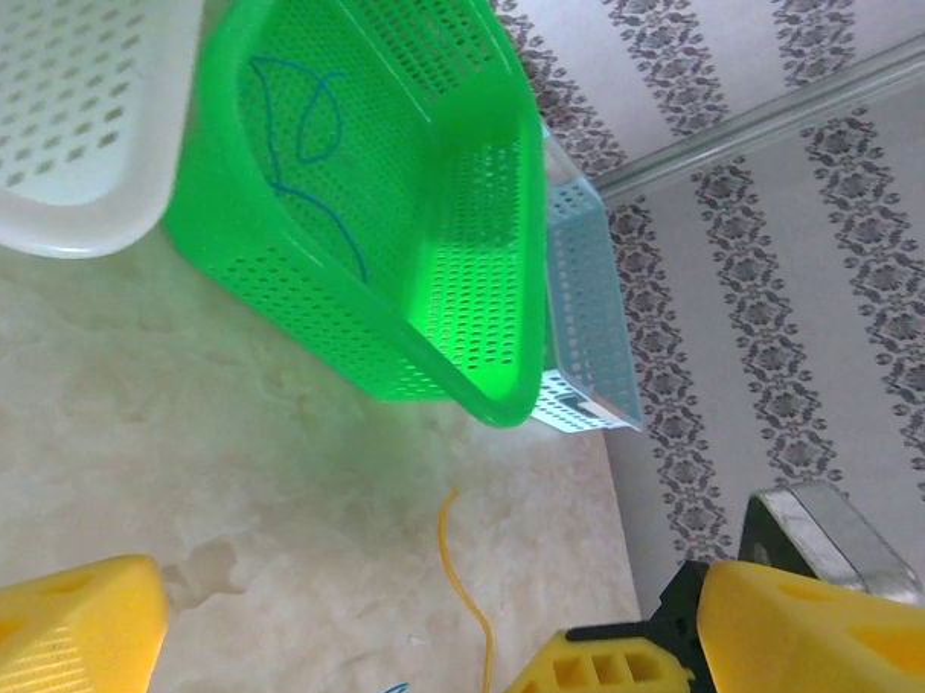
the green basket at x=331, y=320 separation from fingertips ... 0.224 meters.
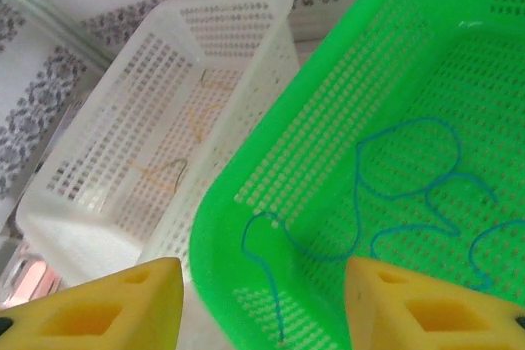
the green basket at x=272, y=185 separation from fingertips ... 0.243 meters.
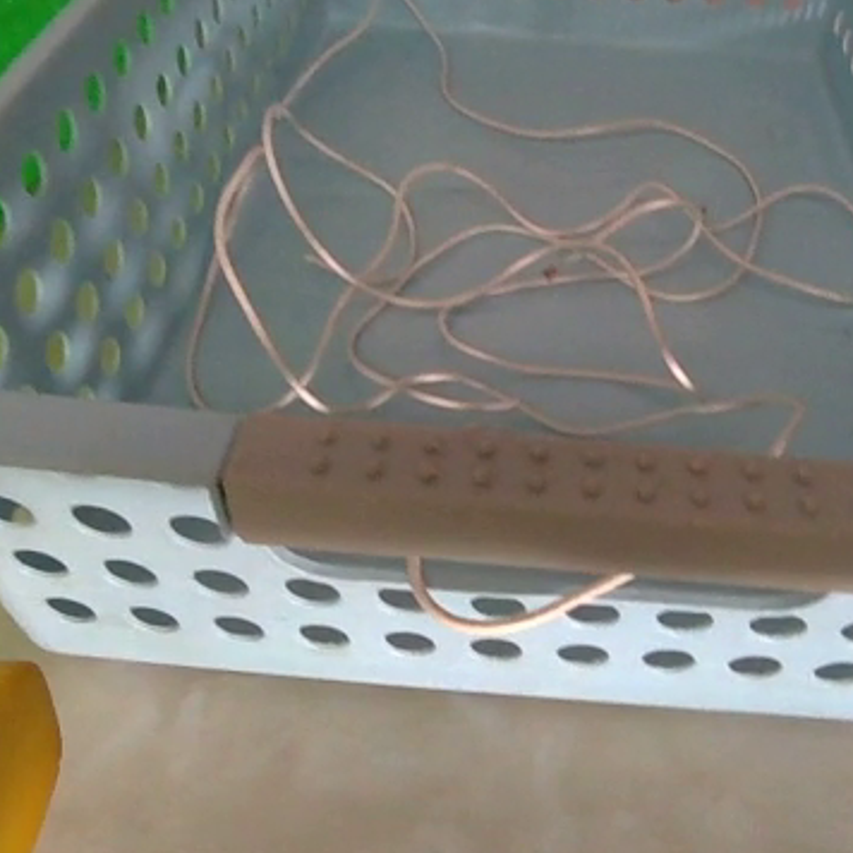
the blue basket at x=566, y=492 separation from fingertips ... 0.025 meters.
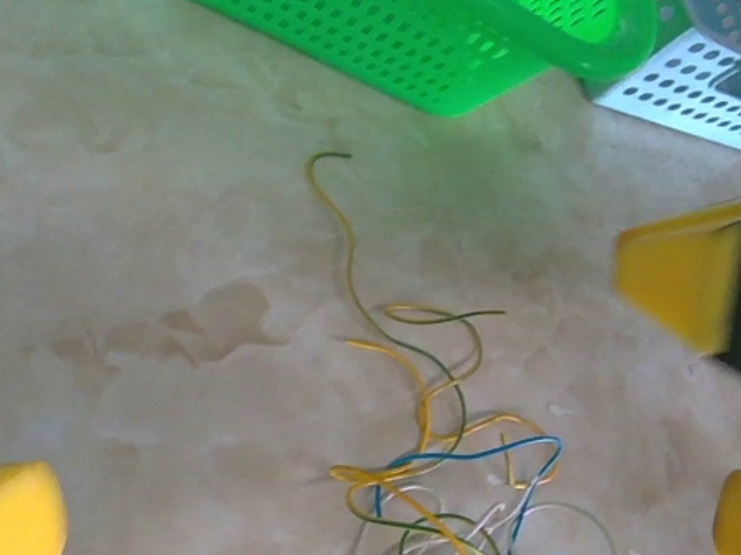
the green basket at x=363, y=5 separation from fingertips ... 0.213 meters.
